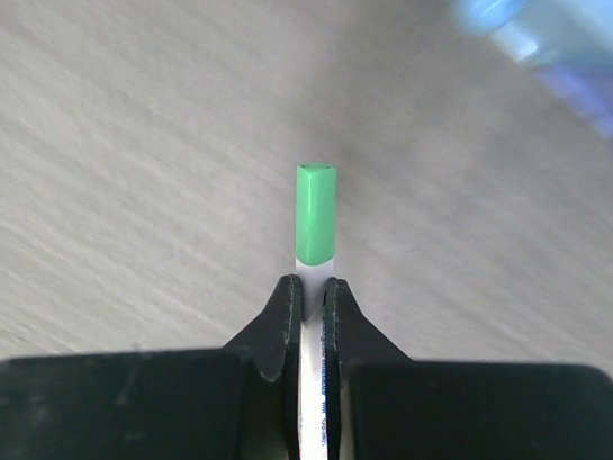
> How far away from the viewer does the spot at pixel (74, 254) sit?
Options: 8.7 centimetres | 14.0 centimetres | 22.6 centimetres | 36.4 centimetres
22.6 centimetres
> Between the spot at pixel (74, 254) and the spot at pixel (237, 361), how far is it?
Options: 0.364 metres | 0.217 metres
0.217 metres
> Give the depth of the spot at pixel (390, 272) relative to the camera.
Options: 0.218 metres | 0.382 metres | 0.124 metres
0.218 metres
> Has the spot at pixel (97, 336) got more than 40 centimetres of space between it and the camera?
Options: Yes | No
No
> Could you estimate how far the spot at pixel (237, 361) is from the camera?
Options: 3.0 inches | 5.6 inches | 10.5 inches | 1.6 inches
1.6 inches
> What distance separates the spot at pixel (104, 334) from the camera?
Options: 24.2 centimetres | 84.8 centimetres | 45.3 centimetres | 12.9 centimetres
24.2 centimetres
